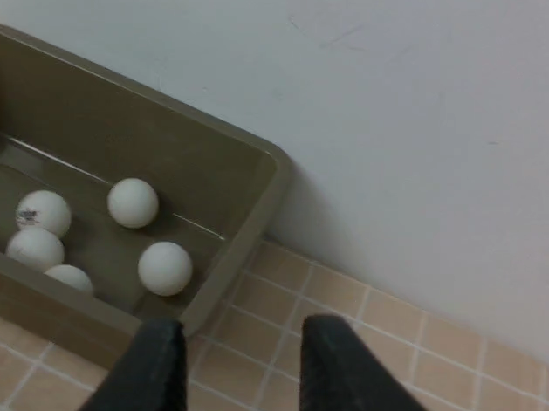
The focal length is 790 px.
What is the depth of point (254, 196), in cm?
61.5
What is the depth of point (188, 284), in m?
0.612
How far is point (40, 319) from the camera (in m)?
0.522
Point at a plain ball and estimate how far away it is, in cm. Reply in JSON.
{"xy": [134, 204], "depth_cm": 62.5}
